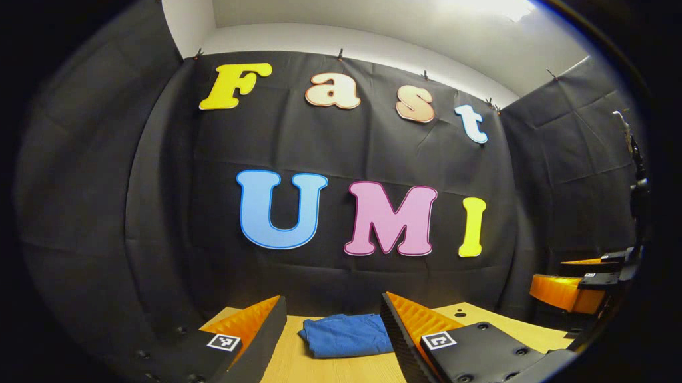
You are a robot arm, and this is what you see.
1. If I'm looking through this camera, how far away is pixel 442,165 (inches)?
30.8
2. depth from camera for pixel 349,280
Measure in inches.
26.7
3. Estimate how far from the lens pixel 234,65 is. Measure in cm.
68.5
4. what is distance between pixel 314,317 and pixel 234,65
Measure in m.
1.199
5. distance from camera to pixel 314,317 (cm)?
63.8
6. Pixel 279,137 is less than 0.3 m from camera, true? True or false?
false
